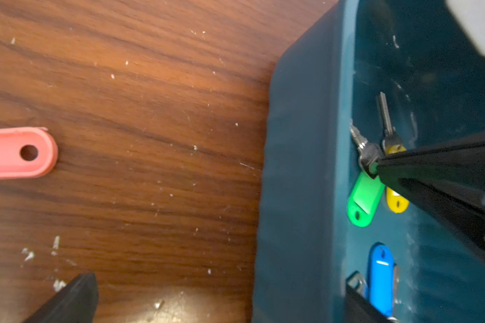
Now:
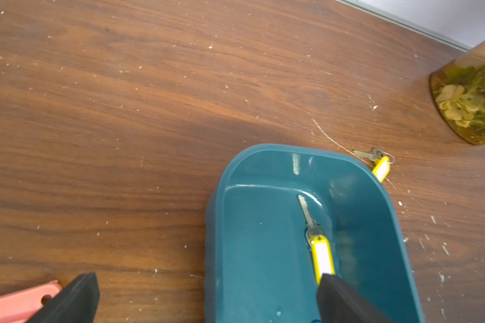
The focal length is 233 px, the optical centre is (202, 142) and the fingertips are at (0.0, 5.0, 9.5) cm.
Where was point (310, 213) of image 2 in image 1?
[390, 115]
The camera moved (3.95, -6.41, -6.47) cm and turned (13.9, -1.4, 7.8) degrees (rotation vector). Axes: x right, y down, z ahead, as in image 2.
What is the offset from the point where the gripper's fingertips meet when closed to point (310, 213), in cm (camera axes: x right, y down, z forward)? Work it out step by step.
Match in image 1: (390, 115)
Lens distortion: small
Corrected for the turn = (390, 115) rotated by (-13.9, 1.4, -7.8) degrees = (396, 146)
Shift in x = 396 - 310 = 86 px
Pixels from centre = 396 - 202 = 194 px
Depth = (focal length * move right - pixels from centre * move ahead) / shift = (233 * 3.95 - 194 * (-6.47)) / 86 = (920.35 - (-1255.18)) / 86 = 2175.53 / 86 = 25.3 cm
Right of the camera: about 11.7 cm
Down from the camera: about 7.2 cm
Offset = (right, down, depth) - fingertips = (11.7, 7.2, 25.3) - (0.0, 5.0, 9.5) = (11.7, 2.2, 15.8) cm
Would closing now pinch that exact spot? no
